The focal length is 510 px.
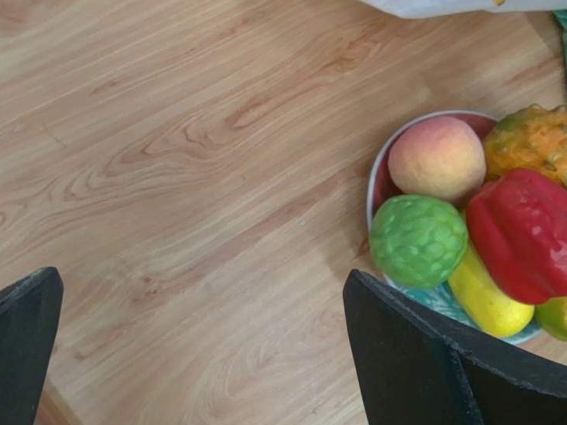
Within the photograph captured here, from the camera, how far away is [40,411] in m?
0.345

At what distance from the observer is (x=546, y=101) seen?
0.589m

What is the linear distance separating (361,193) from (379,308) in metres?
0.363

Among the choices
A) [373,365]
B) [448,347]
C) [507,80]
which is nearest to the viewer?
[448,347]

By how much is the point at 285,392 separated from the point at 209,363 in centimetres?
6.8

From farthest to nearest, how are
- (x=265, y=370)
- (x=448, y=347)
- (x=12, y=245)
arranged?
(x=265, y=370) → (x=12, y=245) → (x=448, y=347)

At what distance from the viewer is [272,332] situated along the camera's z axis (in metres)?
0.423

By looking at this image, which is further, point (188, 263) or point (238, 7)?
point (238, 7)

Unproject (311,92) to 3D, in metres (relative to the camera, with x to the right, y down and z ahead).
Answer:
(0.024, -0.114, 0.493)

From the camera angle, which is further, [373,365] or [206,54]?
[206,54]

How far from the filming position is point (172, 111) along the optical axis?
0.441 metres

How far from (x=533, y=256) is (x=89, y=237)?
1.079 feet

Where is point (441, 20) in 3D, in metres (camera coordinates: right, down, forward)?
(0.164, -0.204, 0.570)

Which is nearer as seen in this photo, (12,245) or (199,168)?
(12,245)

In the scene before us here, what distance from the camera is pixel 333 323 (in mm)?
444

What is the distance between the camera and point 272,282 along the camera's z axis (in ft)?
1.423

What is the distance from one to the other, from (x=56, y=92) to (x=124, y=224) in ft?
0.424

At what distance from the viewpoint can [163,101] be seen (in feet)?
1.443

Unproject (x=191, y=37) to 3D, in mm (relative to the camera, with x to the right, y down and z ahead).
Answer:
(-87, -163, 464)

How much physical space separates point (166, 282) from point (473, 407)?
343mm

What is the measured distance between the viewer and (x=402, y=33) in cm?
54.7

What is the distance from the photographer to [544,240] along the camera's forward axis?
14.83 inches

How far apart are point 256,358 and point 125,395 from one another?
0.358 feet
